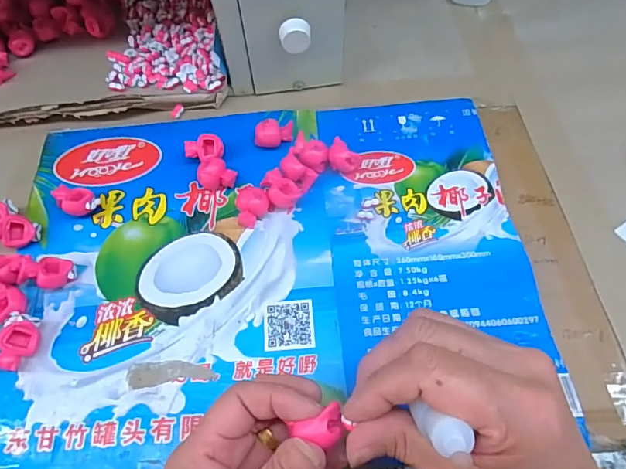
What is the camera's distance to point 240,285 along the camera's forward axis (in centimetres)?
33.6

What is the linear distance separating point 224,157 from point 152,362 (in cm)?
17.8

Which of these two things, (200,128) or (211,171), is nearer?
(211,171)

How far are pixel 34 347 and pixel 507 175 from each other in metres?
0.39

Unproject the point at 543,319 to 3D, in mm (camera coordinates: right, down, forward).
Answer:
(159, 59, 318)

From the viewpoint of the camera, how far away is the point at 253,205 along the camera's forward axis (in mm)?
350

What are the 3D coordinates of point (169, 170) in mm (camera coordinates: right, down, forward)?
(-126, -57, 386)

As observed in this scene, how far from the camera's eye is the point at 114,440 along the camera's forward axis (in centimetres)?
28.6

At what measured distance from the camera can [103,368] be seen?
1.009 ft

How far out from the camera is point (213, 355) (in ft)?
1.02

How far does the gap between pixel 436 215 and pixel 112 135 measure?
0.992ft

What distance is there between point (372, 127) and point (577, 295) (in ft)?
0.69

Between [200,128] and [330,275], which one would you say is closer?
[330,275]

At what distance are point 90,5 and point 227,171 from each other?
10.18 inches

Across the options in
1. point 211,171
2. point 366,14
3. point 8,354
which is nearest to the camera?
point 8,354

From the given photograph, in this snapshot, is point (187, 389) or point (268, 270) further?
point (268, 270)

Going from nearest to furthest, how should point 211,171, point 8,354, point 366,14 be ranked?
point 8,354, point 211,171, point 366,14

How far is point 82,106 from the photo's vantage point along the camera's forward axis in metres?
0.40

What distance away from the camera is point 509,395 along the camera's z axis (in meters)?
0.17

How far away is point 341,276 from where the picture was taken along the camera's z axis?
1.105ft

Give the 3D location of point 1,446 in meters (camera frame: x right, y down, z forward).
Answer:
(-0.202, 0.137, 0.285)

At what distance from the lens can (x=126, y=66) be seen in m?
0.42

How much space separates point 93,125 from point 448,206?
0.33m
